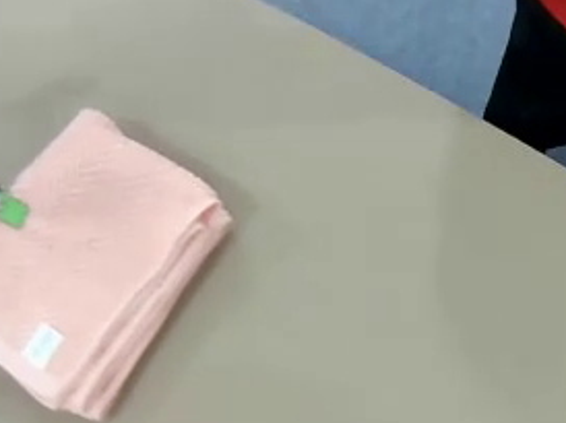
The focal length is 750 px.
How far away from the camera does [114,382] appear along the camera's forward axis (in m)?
0.69

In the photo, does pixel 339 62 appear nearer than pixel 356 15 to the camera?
Yes

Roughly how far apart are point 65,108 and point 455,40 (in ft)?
4.07

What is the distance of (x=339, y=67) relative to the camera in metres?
0.81

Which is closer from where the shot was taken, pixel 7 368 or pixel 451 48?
pixel 7 368

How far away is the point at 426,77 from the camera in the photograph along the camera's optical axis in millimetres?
1800

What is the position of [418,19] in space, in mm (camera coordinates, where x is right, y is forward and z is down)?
(335, 1870, -502)

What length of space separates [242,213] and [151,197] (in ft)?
0.34

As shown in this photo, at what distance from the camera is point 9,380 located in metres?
0.74

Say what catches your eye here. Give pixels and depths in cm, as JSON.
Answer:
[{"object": "towel", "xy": [81, 256], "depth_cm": 69.8}]

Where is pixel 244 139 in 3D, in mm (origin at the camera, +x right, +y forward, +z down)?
(-42, 794, -77)

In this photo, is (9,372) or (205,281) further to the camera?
(205,281)

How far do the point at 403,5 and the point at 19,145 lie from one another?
1.30 m

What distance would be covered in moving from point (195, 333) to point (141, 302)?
7.3cm

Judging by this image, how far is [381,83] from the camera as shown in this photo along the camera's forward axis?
79.5 centimetres

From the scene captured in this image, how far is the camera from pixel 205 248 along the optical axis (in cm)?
71.6

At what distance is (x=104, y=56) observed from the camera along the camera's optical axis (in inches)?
34.10

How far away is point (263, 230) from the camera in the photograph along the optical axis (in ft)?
2.47
